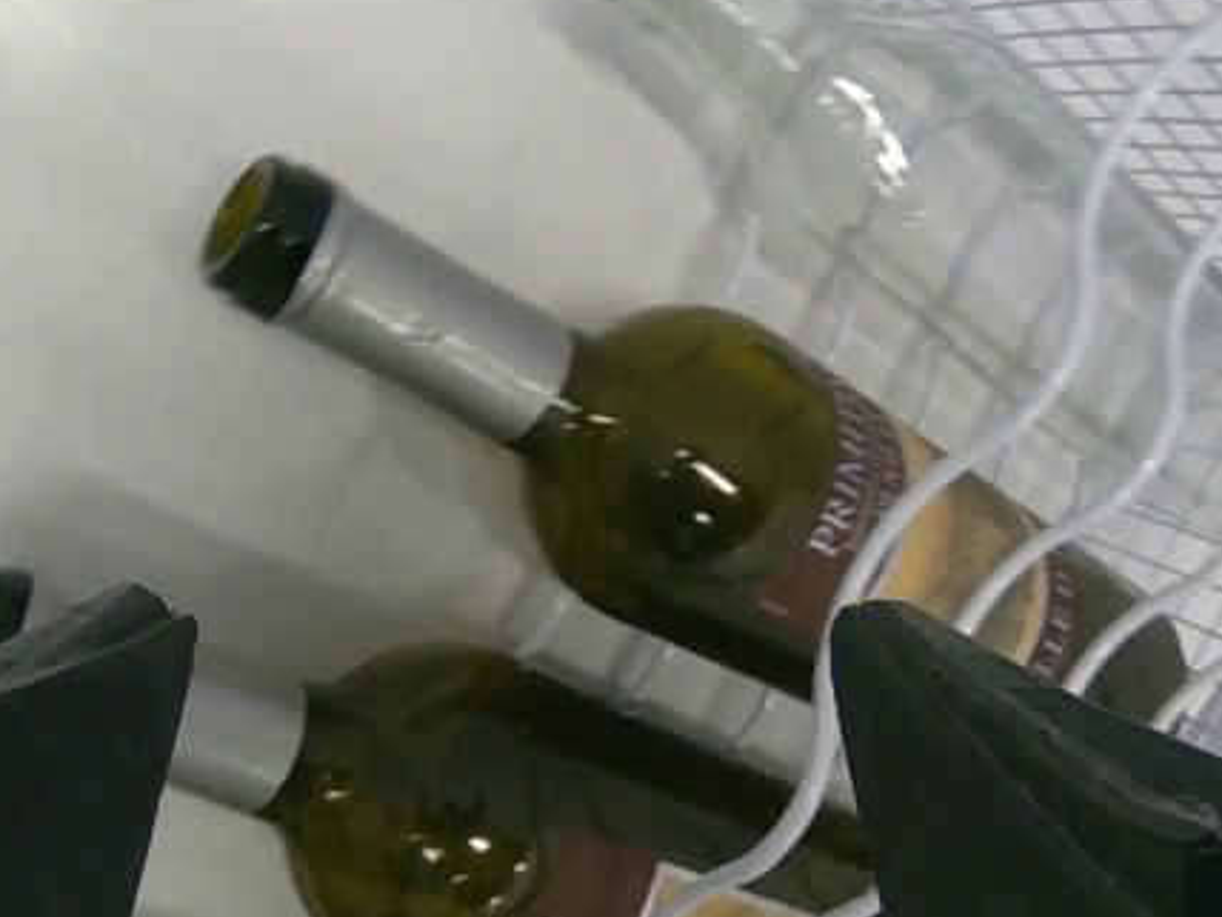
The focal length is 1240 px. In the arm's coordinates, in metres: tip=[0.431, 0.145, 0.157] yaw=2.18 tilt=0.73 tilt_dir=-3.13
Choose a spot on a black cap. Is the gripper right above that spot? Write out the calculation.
Black cap: at (281, 201)
Spot straight below the gripper: (226, 371)
Error right in the picture ≈ -0.002 m
Error up in the picture ≈ 0.041 m
Picture right, in the arm's axes = (cos(yaw), sin(yaw)) = (cos(2.18), sin(2.18)) = (-0.572, 0.820)
Picture up, in the arm's axes = (-sin(yaw), cos(yaw)) = (-0.820, -0.572)
Move = error right × picture right + error up × picture up = -0.002 × (-0.572, 0.820) + 0.041 × (-0.820, -0.572) = (-0.032, -0.025) m
Goal = tip + move = (0.431, 0.145) + (-0.032, -0.025) = (0.399, 0.120) m
Length of the move = √((-0.032)² + (-0.025)²) = 0.041 m
Lined up (within 0.02 m)? 0.041 ≥ 0.02, so no
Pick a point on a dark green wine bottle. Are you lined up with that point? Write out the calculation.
Dark green wine bottle: at (498, 818)
Spot straight below the gripper: (226, 371)
Error right in the picture ≈ 0.035 m
Error up in the picture ≈ -0.083 m
Picture right, in the arm's axes = (cos(yaw), sin(yaw)) = (cos(2.18), sin(2.18)) = (-0.572, 0.820)
Picture up, in the arm's axes = (-sin(yaw), cos(yaw)) = (-0.820, -0.572)
Move = error right × picture right + error up × picture up = 0.035 × (-0.572, 0.820) + (-0.083) × (-0.820, -0.572) = (0.048, 0.076) m
Goal = tip + move = (0.431, 0.145) + (0.048, 0.076) = (0.479, 0.221) m
Length of the move = √(0.048² + 0.076²) = 0.090 m
Lined up (within 0.02 m)? 0.090 ≥ 0.02, so no
